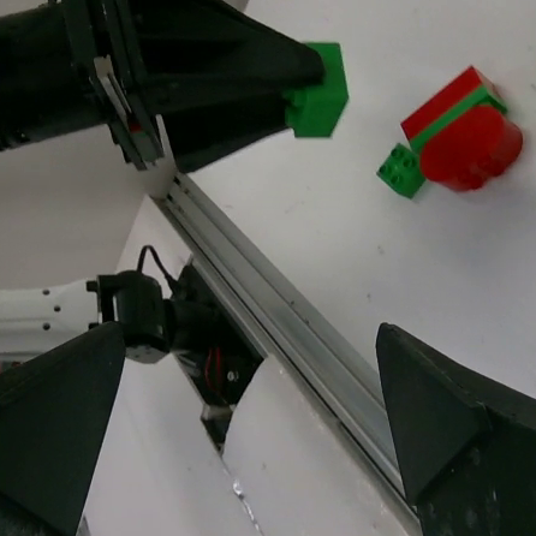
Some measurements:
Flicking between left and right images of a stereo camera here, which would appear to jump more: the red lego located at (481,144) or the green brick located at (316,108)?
the green brick
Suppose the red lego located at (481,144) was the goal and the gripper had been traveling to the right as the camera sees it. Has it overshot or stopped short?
stopped short
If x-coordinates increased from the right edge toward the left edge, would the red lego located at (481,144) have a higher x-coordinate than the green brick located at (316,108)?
no
